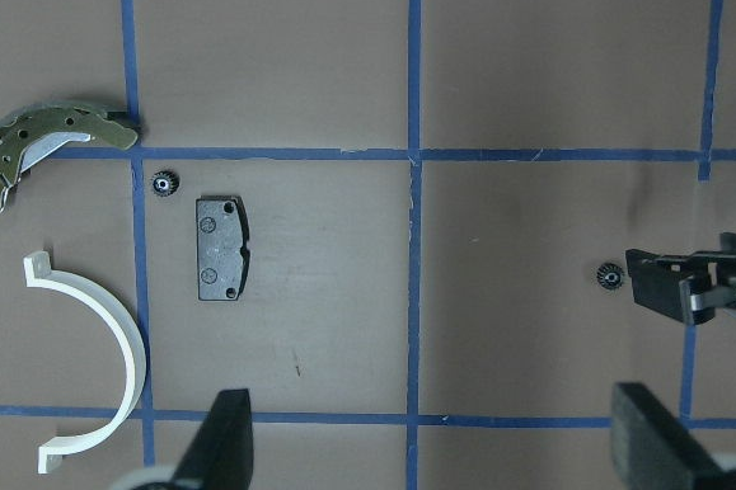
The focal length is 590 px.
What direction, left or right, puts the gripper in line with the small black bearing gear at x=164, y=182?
left
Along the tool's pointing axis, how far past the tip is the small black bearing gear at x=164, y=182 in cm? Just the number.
34.9
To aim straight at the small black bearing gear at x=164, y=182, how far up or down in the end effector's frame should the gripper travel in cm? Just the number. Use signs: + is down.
-2.3
